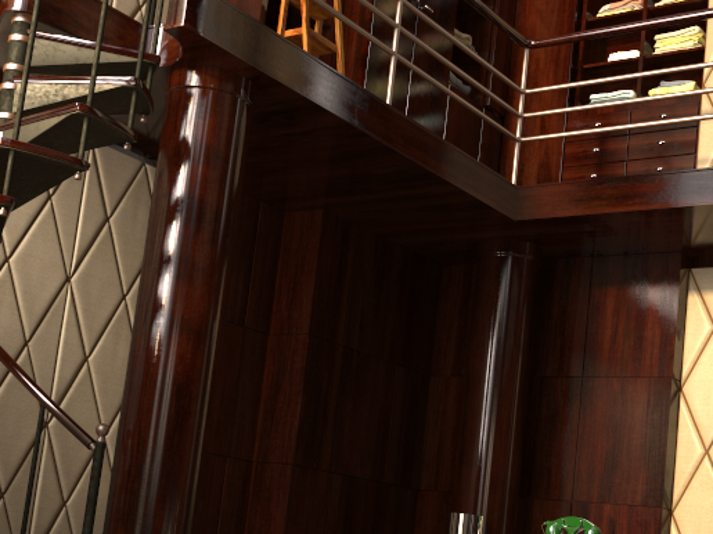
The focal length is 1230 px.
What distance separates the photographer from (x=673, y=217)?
5.37 m

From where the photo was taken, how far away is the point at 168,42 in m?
4.38

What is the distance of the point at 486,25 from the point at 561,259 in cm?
148

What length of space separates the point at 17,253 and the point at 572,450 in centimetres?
280

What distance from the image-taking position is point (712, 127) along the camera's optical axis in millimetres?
6031

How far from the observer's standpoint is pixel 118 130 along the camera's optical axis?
3838 millimetres

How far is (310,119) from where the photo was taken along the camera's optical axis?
15.4 feet

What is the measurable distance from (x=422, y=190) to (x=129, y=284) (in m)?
1.33

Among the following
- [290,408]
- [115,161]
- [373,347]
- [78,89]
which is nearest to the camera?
[78,89]

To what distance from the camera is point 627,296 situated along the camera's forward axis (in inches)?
235

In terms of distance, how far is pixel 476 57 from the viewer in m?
5.55

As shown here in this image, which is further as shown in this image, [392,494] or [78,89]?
[392,494]

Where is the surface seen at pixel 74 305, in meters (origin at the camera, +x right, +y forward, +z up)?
(-1.13, 4.91, -0.15)

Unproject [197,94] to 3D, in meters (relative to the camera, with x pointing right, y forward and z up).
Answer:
(-0.55, 4.30, 0.59)

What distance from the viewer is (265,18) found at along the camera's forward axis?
5.56 meters

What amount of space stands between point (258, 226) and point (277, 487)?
1.23 metres

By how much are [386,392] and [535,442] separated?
0.78m

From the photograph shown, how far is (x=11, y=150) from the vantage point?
3585 mm

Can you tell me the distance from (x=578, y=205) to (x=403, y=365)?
53.3 inches

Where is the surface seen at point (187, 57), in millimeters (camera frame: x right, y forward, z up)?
(-575, 4247, 711)

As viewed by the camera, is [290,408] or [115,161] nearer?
[115,161]

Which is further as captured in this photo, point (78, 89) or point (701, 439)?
point (701, 439)

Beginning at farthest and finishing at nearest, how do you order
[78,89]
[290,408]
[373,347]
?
[373,347] > [290,408] > [78,89]
